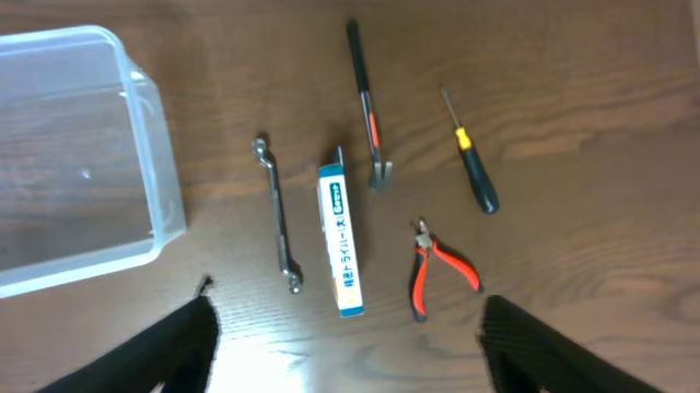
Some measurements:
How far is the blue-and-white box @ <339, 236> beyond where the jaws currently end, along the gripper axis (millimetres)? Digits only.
192
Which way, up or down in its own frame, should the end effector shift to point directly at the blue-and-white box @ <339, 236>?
down
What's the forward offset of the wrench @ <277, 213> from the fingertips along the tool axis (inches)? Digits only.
10.2
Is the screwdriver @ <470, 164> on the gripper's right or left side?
right
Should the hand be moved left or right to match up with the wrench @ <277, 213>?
left
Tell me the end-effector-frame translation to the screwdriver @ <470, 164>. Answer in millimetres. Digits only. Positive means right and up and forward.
(133, -59, 295)
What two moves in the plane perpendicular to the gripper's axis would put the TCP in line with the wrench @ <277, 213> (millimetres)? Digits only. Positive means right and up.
(-75, -102)
